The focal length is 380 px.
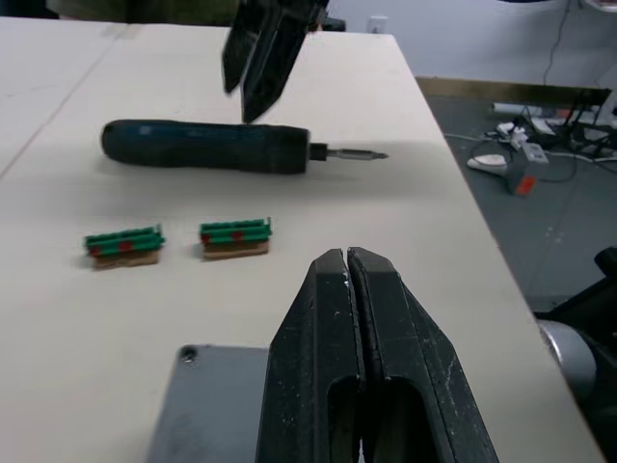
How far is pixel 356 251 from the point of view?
8.9 centimetres

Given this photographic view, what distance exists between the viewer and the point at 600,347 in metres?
0.338

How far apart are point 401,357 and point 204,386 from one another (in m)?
0.100

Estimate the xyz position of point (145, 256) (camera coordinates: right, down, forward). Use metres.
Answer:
(-0.105, 0.016, 0.243)

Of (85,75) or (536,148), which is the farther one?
(536,148)

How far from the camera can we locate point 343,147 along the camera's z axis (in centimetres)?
34.7

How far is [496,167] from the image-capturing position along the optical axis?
1.274 meters

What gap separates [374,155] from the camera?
1.087 feet

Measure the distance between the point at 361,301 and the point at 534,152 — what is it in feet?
4.383

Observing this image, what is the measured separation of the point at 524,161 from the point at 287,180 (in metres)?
1.124

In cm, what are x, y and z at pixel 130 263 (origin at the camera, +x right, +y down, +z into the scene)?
(-11.3, 2.1, 23.9)

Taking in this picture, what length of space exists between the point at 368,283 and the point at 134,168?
0.960ft

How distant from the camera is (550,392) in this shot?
0.195 m

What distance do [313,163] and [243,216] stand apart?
86mm

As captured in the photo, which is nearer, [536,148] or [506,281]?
[506,281]

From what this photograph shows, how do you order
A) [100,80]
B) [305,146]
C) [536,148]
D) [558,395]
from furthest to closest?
[536,148], [100,80], [305,146], [558,395]

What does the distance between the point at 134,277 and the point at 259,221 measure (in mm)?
85

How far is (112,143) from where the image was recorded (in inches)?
11.55

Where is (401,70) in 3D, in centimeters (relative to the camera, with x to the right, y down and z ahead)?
(11.9, -20.5, 48.6)

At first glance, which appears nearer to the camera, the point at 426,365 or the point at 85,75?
the point at 426,365

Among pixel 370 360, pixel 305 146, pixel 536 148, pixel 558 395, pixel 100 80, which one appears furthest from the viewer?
pixel 536 148

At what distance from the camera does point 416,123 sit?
38.7cm

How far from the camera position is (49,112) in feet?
1.225
